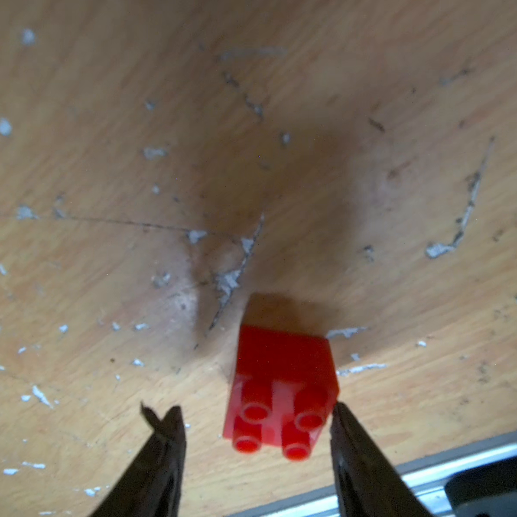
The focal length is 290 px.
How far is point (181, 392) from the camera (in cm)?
11.5
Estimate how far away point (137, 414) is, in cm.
12.3
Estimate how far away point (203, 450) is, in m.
0.134
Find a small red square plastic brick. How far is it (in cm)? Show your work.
Pixel: (284, 389)
Opposite edges: (231, 387), (334, 403)
Apparent size = √((334 - 231)² + (403 - 387)²) = 104 px
Actual size ≈ 2.9 cm
Distance = focal length · actual size / apparent size = 290 · 2.9 / 104 = 8.1 cm
